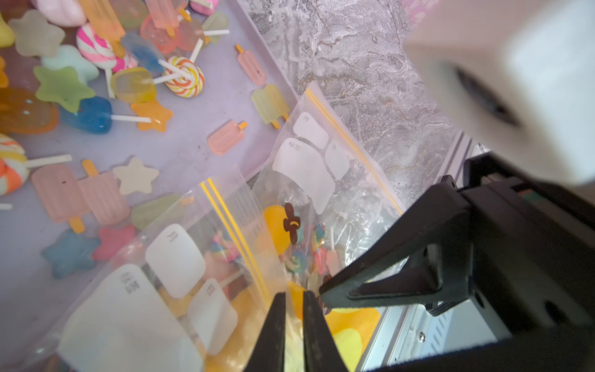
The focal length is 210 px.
Question: How far in front of the tool tip does the tray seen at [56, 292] sit along the tool axis, ignoring sideways offset?
Answer: 0.7 centimetres

Question: How far to the side of the end effector does the tray lie?
[A] left by 11.8 centimetres
[B] right by 11.8 centimetres
Answer: A

Question: Is the ziploc bag seen at [170, 310] positioned less than 10 centimetres from the arm's fingertips?
[A] Yes
[B] No
Answer: A

